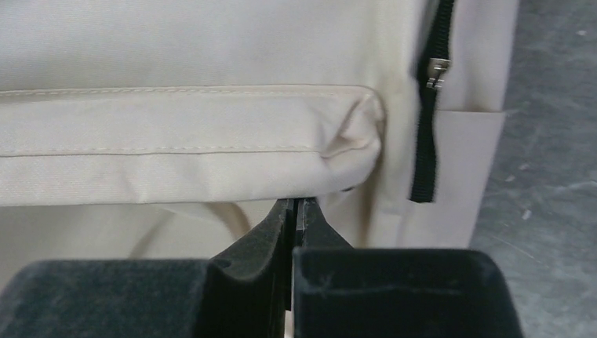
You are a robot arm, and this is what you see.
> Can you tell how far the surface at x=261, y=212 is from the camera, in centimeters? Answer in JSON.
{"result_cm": 18.6}
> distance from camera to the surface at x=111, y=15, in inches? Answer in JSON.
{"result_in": 5.6}
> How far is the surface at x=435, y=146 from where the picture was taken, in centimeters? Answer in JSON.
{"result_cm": 15.0}
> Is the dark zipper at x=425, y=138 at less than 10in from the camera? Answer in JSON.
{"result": true}
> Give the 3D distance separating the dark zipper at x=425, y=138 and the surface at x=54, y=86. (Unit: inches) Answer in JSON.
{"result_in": 6.4}
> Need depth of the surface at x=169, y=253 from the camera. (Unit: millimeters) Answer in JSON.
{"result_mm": 210}
